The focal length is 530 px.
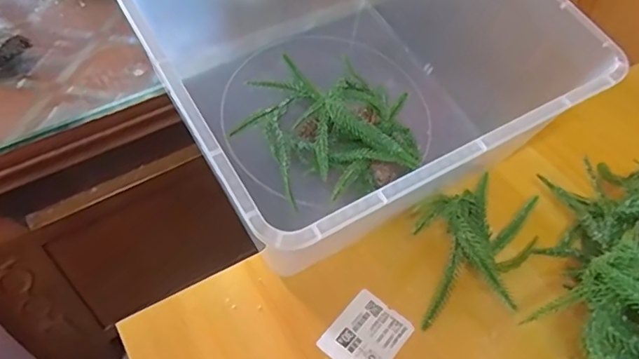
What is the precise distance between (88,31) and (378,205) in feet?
1.358

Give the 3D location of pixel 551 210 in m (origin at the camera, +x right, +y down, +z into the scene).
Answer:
(0.198, 0.027, 0.452)

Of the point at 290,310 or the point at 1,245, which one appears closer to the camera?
the point at 290,310

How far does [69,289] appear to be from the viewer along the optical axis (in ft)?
2.186

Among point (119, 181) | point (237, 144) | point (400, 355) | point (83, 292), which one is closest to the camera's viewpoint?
point (400, 355)

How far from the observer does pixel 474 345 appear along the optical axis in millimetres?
383

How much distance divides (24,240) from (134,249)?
0.144 meters

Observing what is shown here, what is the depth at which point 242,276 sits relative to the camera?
0.410 metres

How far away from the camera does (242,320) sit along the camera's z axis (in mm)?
387

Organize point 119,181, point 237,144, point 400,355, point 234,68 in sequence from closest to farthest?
point 400,355, point 237,144, point 234,68, point 119,181

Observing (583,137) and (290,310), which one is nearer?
(290,310)

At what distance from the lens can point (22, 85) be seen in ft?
1.628

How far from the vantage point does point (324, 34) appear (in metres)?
0.565

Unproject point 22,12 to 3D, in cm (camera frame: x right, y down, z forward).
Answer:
(-31.8, -17.9, 56.6)

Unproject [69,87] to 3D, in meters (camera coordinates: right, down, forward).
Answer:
(-0.236, -0.087, 0.497)

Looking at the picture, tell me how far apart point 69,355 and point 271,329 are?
508mm

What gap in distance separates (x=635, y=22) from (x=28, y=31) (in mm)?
659

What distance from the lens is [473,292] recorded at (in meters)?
0.411

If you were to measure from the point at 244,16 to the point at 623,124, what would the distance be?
0.387 meters

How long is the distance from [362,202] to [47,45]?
1.349 feet

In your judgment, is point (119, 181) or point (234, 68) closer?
point (234, 68)

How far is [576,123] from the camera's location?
0.519 metres

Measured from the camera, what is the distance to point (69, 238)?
0.609m
